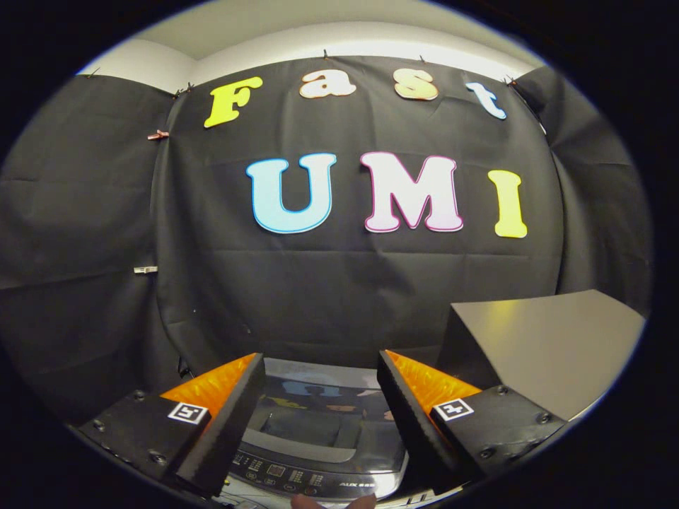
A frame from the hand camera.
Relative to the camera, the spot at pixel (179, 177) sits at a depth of 694 millimetres.
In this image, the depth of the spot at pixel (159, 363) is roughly 640 millimetres.
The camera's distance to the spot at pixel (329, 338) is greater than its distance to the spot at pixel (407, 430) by 573 millimetres.
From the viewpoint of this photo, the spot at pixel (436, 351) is 612 millimetres away.
